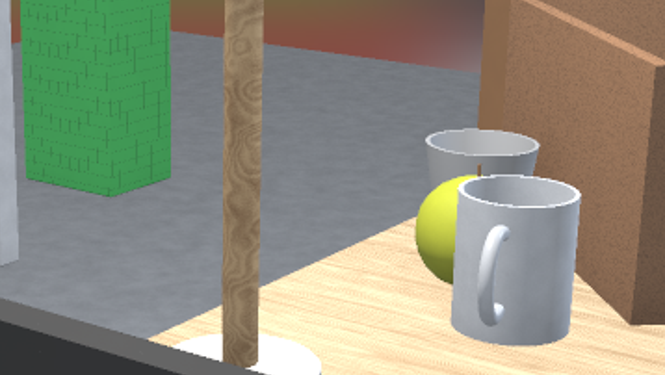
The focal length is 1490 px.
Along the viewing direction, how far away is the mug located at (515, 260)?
920 mm

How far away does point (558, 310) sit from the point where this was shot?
939 mm

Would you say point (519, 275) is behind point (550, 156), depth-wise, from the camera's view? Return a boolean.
False

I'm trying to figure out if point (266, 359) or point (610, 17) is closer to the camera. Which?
Point (266, 359)

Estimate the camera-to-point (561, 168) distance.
1099 mm

